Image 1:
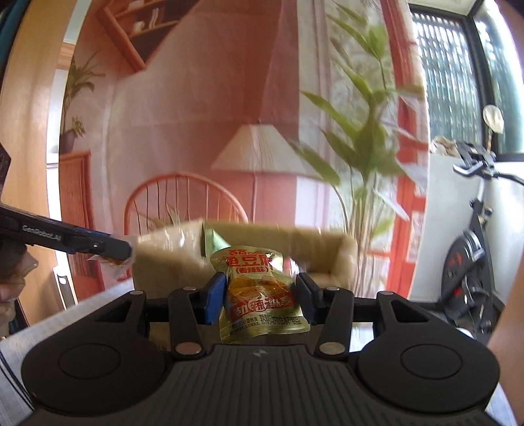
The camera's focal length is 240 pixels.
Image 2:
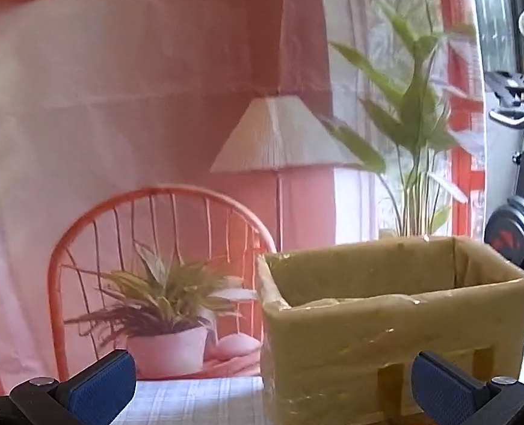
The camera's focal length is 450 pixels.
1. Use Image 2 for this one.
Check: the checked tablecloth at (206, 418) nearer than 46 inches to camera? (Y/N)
Y
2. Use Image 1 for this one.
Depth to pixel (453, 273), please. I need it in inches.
41.8 inches
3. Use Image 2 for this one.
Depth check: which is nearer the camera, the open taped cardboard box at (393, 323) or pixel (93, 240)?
the open taped cardboard box at (393, 323)
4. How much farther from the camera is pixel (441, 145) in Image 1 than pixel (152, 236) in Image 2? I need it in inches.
22.2 inches
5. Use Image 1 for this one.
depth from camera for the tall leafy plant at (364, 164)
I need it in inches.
23.3 inches
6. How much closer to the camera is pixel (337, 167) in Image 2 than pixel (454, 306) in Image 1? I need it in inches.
7.5 inches
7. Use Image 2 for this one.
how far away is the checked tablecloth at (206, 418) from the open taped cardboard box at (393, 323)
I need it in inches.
12.8 inches
